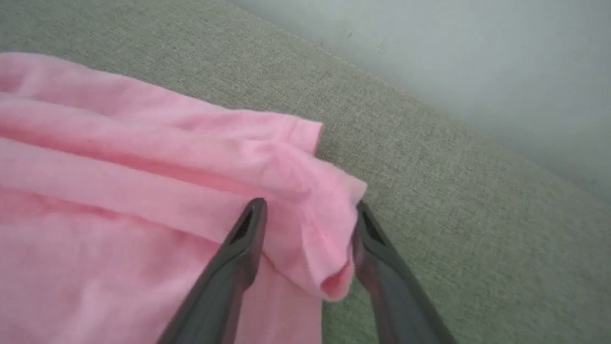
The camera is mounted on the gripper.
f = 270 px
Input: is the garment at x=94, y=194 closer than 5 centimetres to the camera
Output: No.
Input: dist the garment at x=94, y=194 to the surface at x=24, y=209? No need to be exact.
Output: Around 3 centimetres.
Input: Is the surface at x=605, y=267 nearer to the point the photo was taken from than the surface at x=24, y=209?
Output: No.
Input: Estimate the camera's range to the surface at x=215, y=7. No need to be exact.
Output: Around 18 centimetres.
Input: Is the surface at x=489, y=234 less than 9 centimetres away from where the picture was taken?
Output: No.
